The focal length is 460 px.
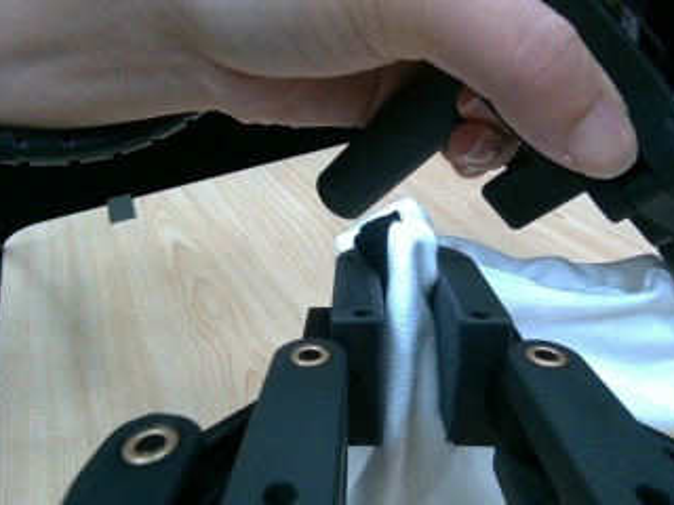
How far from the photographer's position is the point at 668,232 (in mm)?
115

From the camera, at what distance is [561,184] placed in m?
0.127

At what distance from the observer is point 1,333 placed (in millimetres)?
296

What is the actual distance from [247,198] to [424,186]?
16.4 centimetres

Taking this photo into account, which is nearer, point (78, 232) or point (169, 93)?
point (169, 93)

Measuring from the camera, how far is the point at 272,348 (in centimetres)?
27.1

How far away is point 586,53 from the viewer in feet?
0.290

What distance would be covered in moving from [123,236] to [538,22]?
36.5cm

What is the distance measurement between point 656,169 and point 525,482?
7.6 centimetres

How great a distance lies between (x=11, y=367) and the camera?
0.892ft

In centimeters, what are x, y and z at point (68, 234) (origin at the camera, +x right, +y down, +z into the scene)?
(-22.2, -1.5, 38.8)

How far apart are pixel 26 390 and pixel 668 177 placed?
30.6 centimetres

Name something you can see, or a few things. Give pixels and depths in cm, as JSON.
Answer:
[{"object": "white cloth", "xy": [407, 306], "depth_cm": 8.9}]

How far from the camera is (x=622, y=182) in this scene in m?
0.104

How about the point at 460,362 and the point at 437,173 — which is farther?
the point at 437,173

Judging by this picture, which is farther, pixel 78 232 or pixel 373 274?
pixel 78 232

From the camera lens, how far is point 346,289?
0.087 metres

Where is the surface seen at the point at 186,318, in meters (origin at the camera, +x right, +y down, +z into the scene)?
(-0.096, 0.042, 0.297)
